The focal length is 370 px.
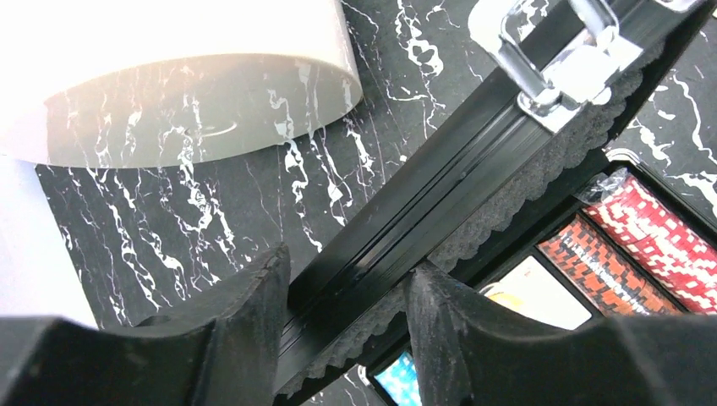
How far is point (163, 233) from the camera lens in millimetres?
468

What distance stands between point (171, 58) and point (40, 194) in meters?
0.561

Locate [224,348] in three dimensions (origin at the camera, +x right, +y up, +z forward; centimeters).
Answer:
(-2.3, -2.6, 6.6)

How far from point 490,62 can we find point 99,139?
309mm

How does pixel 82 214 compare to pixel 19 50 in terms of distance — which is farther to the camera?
pixel 82 214

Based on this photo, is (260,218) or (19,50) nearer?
(19,50)

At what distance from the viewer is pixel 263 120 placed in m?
0.281

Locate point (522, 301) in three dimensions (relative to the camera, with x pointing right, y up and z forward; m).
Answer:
(0.143, -0.079, 0.304)

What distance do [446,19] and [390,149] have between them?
0.127m

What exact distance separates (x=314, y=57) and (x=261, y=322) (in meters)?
0.151

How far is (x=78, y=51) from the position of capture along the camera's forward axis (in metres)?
0.153

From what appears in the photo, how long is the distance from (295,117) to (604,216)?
246mm

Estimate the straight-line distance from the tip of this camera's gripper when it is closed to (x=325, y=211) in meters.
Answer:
0.240

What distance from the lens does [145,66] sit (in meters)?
0.156

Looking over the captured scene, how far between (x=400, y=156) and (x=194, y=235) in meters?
0.274

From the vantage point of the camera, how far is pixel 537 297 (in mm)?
300

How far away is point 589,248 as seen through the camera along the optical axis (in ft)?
0.878

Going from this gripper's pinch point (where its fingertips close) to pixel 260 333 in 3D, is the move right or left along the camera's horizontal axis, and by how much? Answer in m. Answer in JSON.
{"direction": "left", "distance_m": 0.021}

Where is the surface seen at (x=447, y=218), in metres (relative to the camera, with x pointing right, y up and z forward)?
(0.030, -0.004, 0.114)

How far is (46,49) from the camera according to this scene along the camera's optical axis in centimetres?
15.5

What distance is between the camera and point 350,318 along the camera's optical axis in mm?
129

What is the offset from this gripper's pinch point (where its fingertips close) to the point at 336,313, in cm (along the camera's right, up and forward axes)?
(-0.3, -2.0, -1.9)

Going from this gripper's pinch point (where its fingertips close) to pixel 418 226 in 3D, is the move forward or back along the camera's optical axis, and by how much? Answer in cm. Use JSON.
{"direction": "back", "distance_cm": 3.2}

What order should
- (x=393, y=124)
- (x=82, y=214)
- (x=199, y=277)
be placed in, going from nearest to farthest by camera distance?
(x=393, y=124)
(x=199, y=277)
(x=82, y=214)

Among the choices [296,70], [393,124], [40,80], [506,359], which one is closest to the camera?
[506,359]

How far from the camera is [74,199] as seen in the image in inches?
20.53

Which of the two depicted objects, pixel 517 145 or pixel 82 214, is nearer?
pixel 517 145
